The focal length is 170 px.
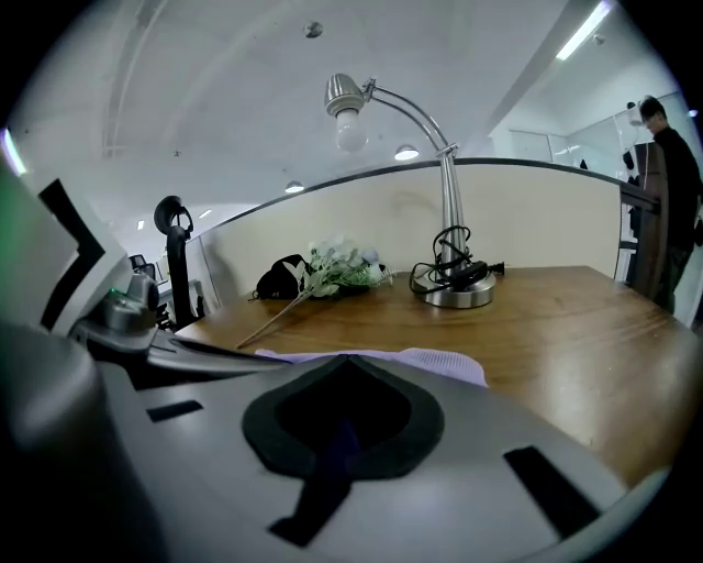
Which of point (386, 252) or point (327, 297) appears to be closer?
point (327, 297)

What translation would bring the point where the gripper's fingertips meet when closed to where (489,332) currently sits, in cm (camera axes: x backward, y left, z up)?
(-5.3, -17.4, -1.7)

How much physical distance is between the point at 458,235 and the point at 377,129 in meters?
4.466

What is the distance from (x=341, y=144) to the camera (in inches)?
8.20

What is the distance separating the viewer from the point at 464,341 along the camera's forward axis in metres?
0.159

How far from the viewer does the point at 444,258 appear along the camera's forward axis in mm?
266

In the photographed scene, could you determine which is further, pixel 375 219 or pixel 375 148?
pixel 375 148

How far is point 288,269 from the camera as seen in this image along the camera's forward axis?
340 mm

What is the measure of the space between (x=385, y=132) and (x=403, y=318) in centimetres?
450.6

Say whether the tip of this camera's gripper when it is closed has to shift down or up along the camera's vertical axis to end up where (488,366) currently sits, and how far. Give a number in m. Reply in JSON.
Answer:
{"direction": "down", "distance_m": 0.035}

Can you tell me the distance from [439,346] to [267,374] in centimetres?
17.0

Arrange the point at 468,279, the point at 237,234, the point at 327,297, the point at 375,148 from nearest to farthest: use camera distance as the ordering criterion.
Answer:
the point at 468,279 → the point at 327,297 → the point at 237,234 → the point at 375,148

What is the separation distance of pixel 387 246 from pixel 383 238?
0.024m

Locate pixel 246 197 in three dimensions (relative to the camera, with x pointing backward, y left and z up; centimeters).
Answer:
(-367.5, 271.8, 202.2)

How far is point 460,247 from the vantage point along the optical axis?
240 millimetres

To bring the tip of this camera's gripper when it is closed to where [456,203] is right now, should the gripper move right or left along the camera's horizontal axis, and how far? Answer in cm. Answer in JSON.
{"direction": "right", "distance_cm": 17.8}

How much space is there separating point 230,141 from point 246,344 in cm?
442.5

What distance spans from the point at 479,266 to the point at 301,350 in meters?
0.272

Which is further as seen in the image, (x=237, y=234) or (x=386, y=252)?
(x=237, y=234)

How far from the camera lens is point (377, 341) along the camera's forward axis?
0.192 meters

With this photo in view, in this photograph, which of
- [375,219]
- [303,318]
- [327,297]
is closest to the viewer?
[303,318]

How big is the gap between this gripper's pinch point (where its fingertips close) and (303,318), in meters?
0.181

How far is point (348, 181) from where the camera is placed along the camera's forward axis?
39.8 centimetres

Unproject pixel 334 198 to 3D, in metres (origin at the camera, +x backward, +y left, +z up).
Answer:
(-0.424, 0.044, 0.207)

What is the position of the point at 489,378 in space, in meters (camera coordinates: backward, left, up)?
(-0.107, -0.123, -0.092)

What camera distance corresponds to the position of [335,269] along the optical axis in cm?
32.1

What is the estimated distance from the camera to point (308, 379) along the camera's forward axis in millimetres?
71
